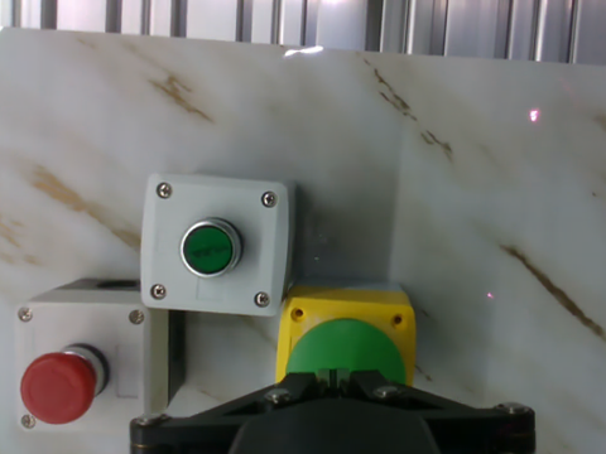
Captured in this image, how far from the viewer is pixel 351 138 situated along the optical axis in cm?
35.2

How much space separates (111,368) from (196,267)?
0.245 ft

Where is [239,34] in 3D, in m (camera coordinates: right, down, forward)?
(-0.039, -0.118, 0.353)

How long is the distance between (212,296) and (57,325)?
3.25 inches

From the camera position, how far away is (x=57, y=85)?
1.185ft

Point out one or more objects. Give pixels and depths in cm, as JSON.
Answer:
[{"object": "small green button", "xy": [210, 246], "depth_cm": 28.1}, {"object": "red button", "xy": [58, 386], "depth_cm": 27.7}]

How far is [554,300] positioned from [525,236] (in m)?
0.05

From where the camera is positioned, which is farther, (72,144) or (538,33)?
(72,144)

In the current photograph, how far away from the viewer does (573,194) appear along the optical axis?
1.137 feet

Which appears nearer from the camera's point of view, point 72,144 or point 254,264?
point 254,264

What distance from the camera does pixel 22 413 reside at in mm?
310

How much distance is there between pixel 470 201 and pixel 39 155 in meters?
0.27

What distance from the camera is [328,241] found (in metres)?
0.36

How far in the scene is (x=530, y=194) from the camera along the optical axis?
0.35m

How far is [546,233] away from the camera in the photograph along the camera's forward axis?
0.35 meters

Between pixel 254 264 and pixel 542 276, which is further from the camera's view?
pixel 542 276

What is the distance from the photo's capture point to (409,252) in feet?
1.17

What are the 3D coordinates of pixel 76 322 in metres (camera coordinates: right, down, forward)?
(-0.116, 0.049, 0.305)
